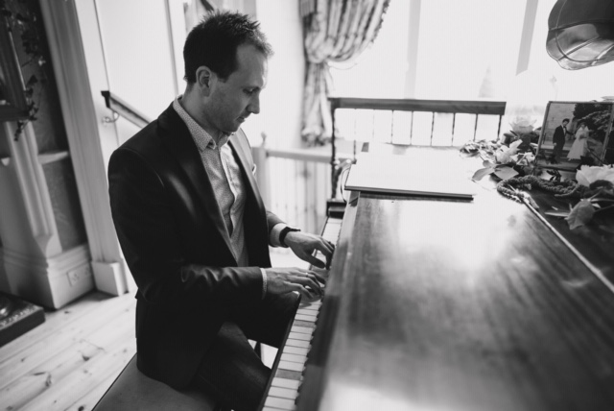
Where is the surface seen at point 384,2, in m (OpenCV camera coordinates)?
(0.65, -1.70, 3.29)

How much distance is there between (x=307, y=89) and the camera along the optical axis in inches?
147

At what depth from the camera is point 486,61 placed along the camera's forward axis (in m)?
3.22

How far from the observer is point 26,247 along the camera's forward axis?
87.4 inches

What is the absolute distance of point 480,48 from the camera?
3.23 metres

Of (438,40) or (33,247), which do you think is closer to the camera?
(33,247)

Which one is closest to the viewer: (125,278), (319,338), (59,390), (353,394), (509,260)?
(353,394)

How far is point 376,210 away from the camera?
3.12 ft

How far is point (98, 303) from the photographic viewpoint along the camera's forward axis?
7.52 ft

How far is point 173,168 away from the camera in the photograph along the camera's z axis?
39.0 inches

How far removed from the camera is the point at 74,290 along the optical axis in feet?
7.56

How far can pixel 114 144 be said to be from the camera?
2168 millimetres

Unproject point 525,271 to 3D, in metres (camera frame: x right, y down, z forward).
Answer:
(0.36, 0.11, 0.65)

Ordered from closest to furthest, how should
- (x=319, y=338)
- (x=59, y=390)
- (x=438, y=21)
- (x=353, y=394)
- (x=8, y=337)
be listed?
1. (x=353, y=394)
2. (x=319, y=338)
3. (x=59, y=390)
4. (x=8, y=337)
5. (x=438, y=21)

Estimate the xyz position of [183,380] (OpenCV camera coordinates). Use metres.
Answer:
(-0.30, 0.43, 0.97)

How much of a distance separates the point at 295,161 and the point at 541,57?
2104 mm

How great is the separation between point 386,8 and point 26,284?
3.30 metres

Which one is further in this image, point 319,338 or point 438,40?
point 438,40

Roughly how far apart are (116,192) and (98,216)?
152cm

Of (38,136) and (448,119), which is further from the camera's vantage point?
(448,119)

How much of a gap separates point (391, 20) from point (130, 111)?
2432 millimetres

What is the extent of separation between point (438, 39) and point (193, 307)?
10.5 feet

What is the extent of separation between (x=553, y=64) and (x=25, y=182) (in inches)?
141
